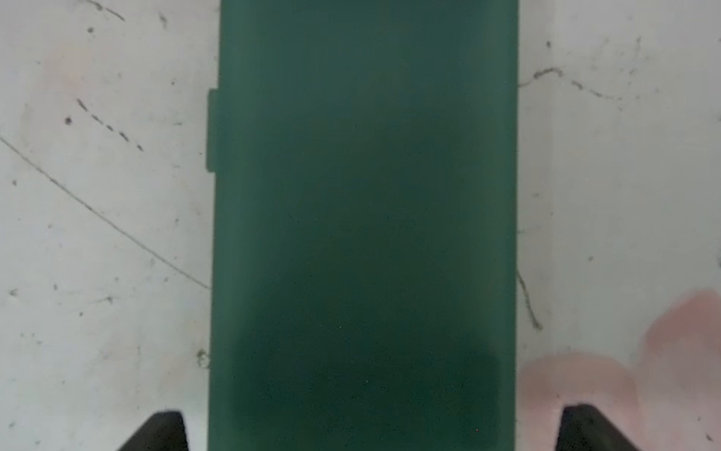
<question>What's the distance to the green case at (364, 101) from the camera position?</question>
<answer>~4.3 in.</answer>
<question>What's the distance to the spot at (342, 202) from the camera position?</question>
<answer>~4.4 in.</answer>
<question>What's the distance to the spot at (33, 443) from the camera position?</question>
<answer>~5.5 in.</answer>
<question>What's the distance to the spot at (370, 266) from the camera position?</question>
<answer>~4.5 in.</answer>
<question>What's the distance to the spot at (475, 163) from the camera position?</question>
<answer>~4.4 in.</answer>
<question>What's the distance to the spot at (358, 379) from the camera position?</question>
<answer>~4.6 in.</answer>
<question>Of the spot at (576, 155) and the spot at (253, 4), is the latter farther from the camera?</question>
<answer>Nope.</answer>
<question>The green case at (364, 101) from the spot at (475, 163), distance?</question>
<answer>~1.1 in.</answer>
